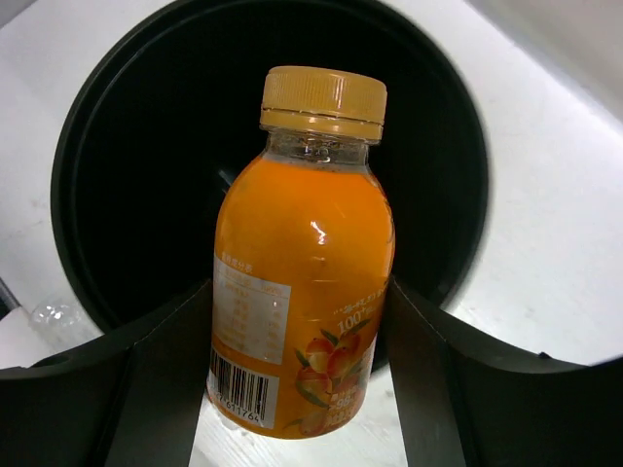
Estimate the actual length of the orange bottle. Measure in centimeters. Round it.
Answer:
Approximately 11 centimetres
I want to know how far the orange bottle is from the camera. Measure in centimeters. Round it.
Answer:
Approximately 11 centimetres
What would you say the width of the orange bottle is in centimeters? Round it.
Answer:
Approximately 6 centimetres
